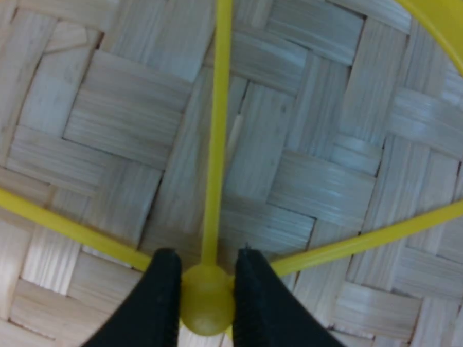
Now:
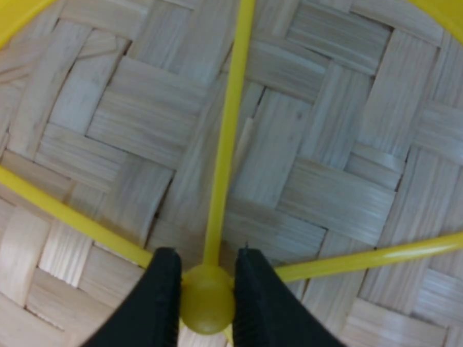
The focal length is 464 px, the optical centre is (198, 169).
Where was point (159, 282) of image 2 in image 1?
on the gripper
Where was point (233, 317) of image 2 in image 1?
on the gripper
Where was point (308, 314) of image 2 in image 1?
on the gripper
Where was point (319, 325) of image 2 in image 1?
on the gripper
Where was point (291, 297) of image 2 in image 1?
on the gripper
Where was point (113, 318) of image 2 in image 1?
on the gripper
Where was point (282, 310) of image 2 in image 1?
on the gripper
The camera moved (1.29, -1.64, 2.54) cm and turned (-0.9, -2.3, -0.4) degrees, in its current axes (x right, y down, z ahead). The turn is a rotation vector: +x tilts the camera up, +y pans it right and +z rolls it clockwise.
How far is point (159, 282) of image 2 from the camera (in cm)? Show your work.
In image 1: it moves with the camera, so can't triangulate
Depth ~ 9.7 cm
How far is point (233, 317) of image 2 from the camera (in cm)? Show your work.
In image 1: it moves with the camera, so can't triangulate
Depth ~ 11.1 cm
